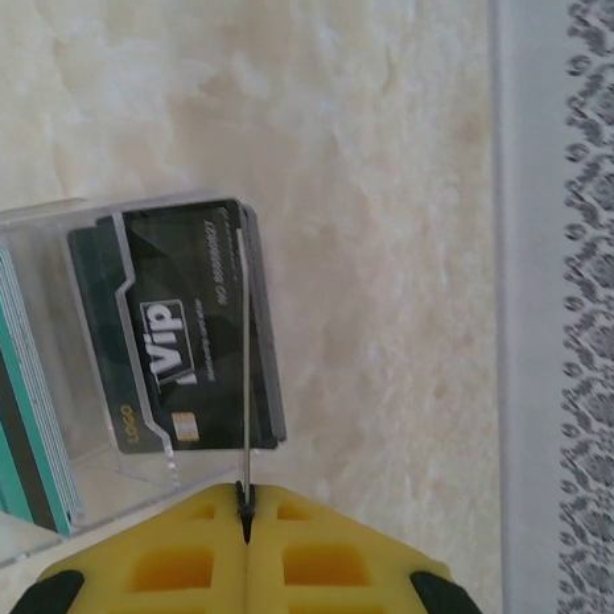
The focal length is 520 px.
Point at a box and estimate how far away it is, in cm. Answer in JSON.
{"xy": [36, 362], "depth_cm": 15.0}
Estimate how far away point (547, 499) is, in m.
0.490
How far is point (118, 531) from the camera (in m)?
0.238
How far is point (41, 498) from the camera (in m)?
0.164
